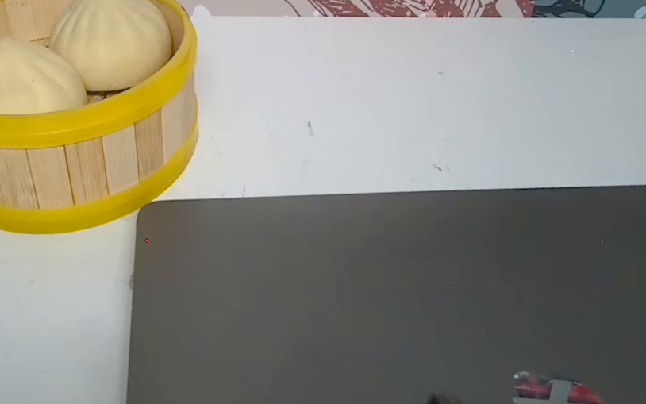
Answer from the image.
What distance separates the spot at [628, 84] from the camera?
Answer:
About 419 mm.
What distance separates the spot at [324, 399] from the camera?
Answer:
About 212 mm.
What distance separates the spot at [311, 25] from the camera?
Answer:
About 443 mm.
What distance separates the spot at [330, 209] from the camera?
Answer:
About 281 mm.
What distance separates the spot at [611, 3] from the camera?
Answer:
About 520 mm.
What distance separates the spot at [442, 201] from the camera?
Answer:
About 298 mm.
